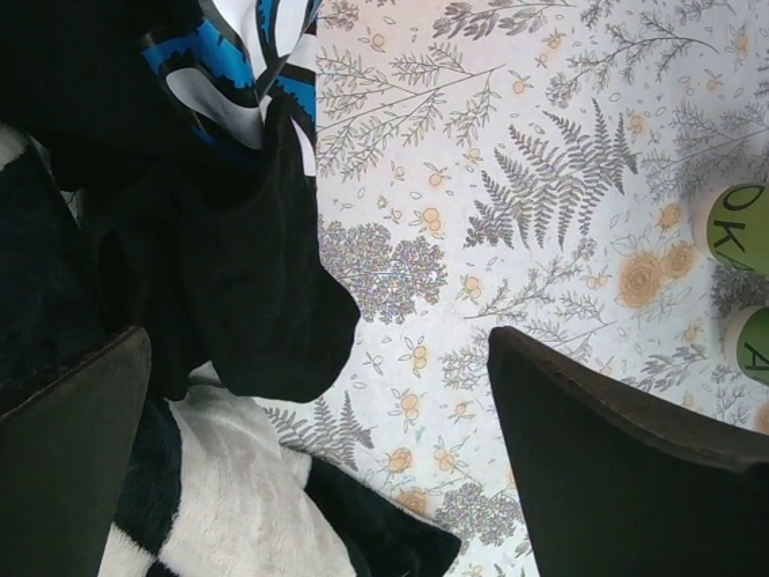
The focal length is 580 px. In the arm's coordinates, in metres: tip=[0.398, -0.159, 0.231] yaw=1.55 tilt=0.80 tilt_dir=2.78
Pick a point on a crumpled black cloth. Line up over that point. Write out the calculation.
Crumpled black cloth: at (229, 268)
Going straight down, the gripper lands at: (245, 271)
Error right in the image: about -0.007 m
Error up in the image: about 0.002 m
Image right, in the arm's axes = (cos(yaw), sin(yaw)) = (cos(1.55), sin(1.55)) = (0.021, 1.000)
Image up, in the arm's axes = (-sin(yaw), cos(yaw)) = (-1.000, 0.021)
Move = error right * image right + error up * image up = -0.007 * (0.021, 1.000) + 0.002 * (-1.000, 0.021) = (-0.002, -0.007) m
Goal = tip + move = (0.398, -0.159) + (-0.002, -0.007) = (0.396, -0.166) m
Length of the move = sqrt((-0.002)^2 + (-0.007)^2) = 0.007 m
Lined up before the move (within 0.02 m)? 0.007 < 0.02, so yes
